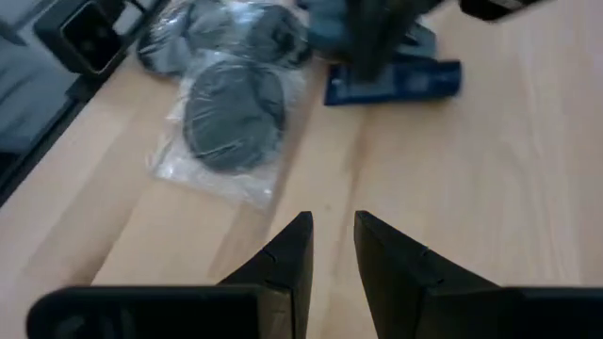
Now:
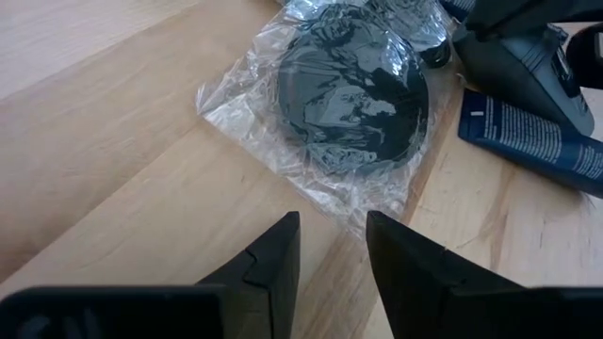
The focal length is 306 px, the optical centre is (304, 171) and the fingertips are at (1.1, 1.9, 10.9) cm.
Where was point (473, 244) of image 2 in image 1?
[337, 175]
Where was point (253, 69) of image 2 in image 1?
[174, 132]
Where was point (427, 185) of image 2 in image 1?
[299, 149]
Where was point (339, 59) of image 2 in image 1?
[220, 101]
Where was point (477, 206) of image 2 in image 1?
[338, 148]
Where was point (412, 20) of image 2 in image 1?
[271, 45]
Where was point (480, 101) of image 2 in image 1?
[336, 72]
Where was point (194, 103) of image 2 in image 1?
[147, 169]
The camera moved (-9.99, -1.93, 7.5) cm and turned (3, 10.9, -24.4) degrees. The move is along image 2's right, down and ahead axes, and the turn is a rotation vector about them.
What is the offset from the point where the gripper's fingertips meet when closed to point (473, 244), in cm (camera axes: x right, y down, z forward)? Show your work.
Match in image 1: (337, 175)
Lens distortion: small
Corrected for the turn = (337, 175) rotated by (-3, -10.9, 24.4) degrees = (272, 192)
Parallax in x = 272 − 473 = -201 px
Pixels from centre = 272 − 304 = -32 px
Depth = (focal length × move right − pixels from centre × move ahead) / parallax = (306 × (-9.99) − (-32) × 7.5) / (-201) = (-3056.94 − (-240)) / (-201) = -2816.94 / (-201) = 14.0 cm
Right of the camera = (x − centre x) × depth / focal length = (473 − 304) × 14.0 / 306 = 7.7 cm
Down from the camera = (y − centre y) × depth / focal length = (244 − 171) × 14.0 / 306 = 3.3 cm
Offset = (right, down, depth) − fingertips = (7.7, 3.3, 14.0) − (1.1, 1.9, 10.9) = (6.6, 1.4, 3.1) cm
If I closed now, would that point be between the fingertips? no
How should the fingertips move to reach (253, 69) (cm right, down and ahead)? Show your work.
Match in image 1: (174, 132)
Lens distortion: small
Corrected for the turn = (174, 132) rotated by (-3, -10.9, 24.4) degrees = (130, 77)
Parallax in x = 130 − 253 = -123 px
Pixels from centre = 130 − 304 = -174 px
Depth = (focal length × move right − pixels from centre × move ahead) / parallax = (306 × (-9.99) − (-174) × 7.5) / (-123) = (-3056.94 − (-1305)) / (-123) = -1751.94 / (-123) = 14.2 cm
Right of the camera = (x − centre x) × depth / focal length = (253 − 304) × 14.2 / 306 = -2.4 cm
Down from the camera = (y − centre y) × depth / focal length = (69 − 171) × 14.2 / 306 = -4.7 cm
Offset = (right, down, depth) − fingertips = (-2.4, -4.7, 14.2) − (1.1, 1.9, 10.9) = (-3.5, -6.6, 3.3) cm
If I closed now, would that point be between the fingertips? no
